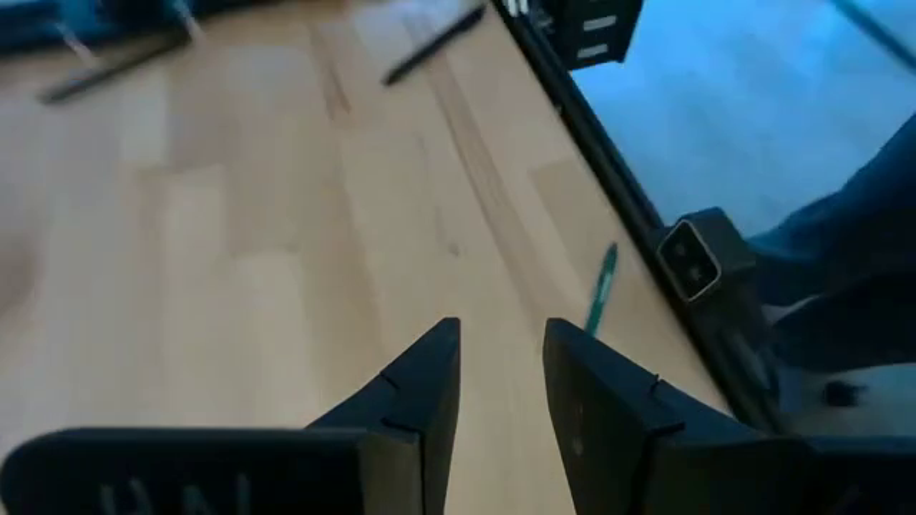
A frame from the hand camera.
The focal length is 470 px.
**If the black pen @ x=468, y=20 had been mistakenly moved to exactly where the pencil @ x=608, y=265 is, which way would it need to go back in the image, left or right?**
left

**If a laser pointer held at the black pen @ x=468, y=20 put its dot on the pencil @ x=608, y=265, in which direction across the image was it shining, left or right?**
right

